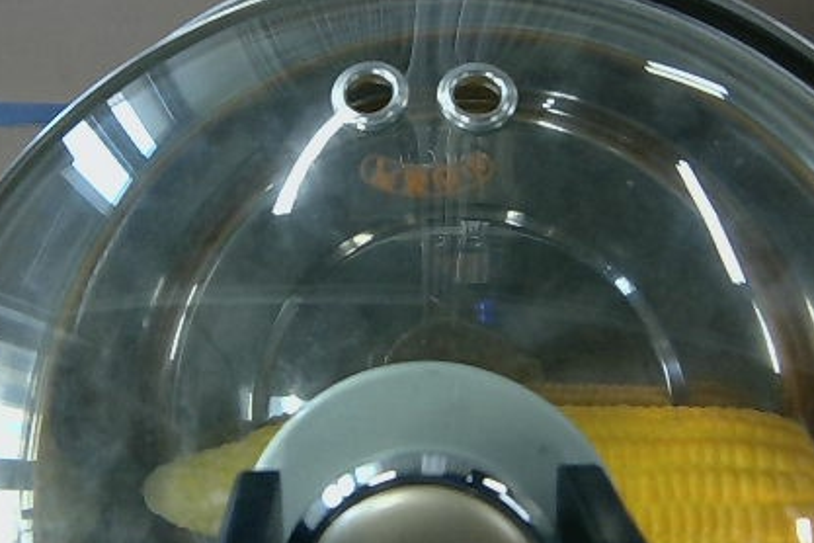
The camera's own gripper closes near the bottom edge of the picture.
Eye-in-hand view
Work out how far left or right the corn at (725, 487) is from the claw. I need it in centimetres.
7.6 to the right
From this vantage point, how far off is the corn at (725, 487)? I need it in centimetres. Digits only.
21.1
